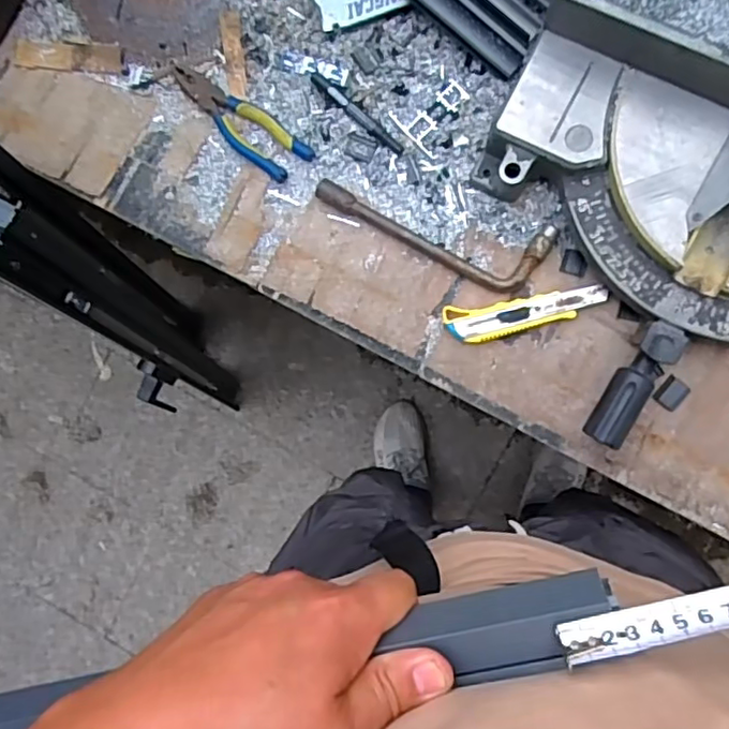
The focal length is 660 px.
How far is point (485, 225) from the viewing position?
0.708m

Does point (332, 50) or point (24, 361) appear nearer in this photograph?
point (332, 50)

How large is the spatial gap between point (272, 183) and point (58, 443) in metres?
1.042

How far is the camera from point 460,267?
698 millimetres

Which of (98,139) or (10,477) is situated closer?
(98,139)

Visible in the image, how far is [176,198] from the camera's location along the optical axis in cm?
75.8

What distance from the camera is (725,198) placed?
60.6 cm

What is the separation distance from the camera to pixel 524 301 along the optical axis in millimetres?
680

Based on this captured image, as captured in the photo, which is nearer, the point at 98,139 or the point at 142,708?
the point at 142,708

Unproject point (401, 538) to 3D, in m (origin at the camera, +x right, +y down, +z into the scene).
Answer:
(0.028, 0.131, 0.494)

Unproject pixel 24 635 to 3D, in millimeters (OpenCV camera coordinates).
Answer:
(-782, 622, 1510)

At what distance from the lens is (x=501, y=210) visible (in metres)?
0.708

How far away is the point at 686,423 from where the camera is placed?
26.63 inches

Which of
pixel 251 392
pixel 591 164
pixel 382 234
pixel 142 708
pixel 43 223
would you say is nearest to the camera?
pixel 142 708

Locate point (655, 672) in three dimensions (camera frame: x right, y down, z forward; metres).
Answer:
(0.124, 0.131, 0.280)

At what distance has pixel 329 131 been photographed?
0.739 metres

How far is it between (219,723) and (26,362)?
1.463m

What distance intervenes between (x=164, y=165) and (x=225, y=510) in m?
0.892

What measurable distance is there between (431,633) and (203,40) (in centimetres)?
72.2

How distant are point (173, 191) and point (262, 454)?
0.795 metres

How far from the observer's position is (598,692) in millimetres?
270

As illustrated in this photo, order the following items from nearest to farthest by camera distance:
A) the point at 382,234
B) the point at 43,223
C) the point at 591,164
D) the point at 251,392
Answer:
the point at 591,164 → the point at 382,234 → the point at 43,223 → the point at 251,392

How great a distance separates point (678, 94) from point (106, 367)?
126.5 centimetres
